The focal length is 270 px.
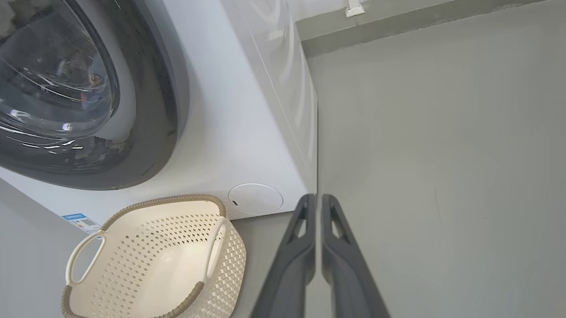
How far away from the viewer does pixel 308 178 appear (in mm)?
504

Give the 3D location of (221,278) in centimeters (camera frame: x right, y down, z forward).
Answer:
(-9.2, 18.0, 41.7)

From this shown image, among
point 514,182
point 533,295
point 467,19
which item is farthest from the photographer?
point 467,19

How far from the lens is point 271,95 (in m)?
0.388

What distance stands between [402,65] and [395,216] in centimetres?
53.6

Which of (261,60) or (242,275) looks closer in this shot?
(261,60)

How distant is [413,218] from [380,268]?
4.16 inches

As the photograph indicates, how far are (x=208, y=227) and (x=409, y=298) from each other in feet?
1.239

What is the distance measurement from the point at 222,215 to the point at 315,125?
12.97 inches

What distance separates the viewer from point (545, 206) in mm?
366

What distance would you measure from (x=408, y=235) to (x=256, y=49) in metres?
0.366

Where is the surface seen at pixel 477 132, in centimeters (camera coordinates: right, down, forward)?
(39.8, -5.4, 51.5)

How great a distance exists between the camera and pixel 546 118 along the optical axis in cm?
46.9

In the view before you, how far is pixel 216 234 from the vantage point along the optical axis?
16.34 inches

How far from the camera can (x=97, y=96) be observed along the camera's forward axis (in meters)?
0.464

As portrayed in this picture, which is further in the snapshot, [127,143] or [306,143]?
[306,143]

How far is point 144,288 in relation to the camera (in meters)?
0.567

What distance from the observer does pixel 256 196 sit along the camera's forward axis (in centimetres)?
51.2

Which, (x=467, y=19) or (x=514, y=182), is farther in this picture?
(x=467, y=19)

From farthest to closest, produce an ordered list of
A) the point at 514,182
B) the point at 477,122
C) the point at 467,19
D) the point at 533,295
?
the point at 467,19
the point at 477,122
the point at 514,182
the point at 533,295

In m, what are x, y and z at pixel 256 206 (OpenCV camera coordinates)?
(-0.051, 0.093, 0.535)

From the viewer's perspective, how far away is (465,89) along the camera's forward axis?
0.616m

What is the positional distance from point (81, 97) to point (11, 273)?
67.2 centimetres
